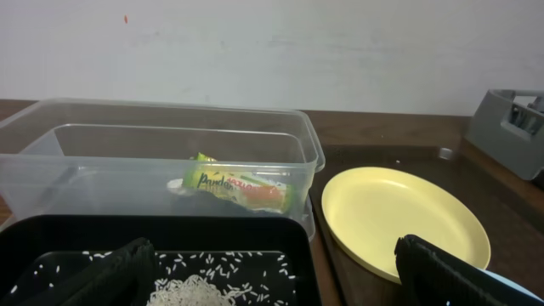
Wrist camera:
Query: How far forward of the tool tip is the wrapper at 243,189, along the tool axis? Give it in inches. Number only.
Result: 6.0
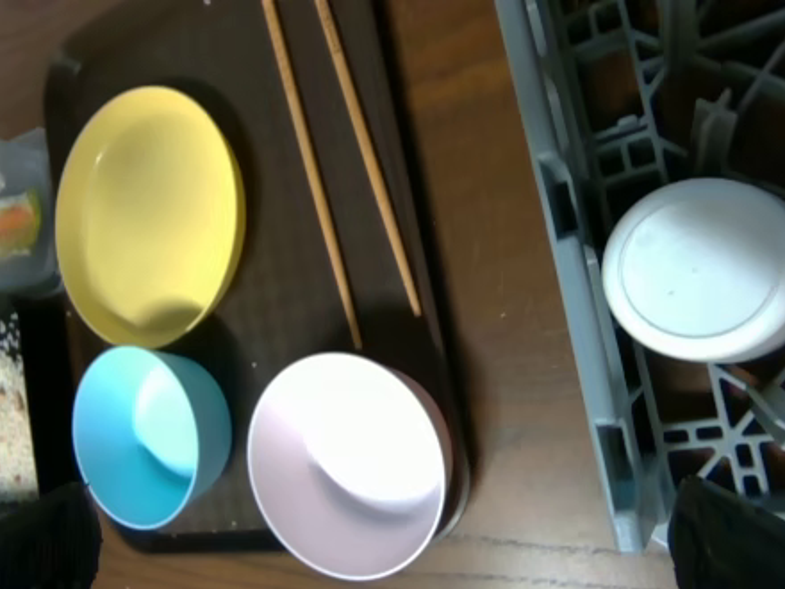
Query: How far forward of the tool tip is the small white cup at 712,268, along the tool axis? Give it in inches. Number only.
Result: 4.1
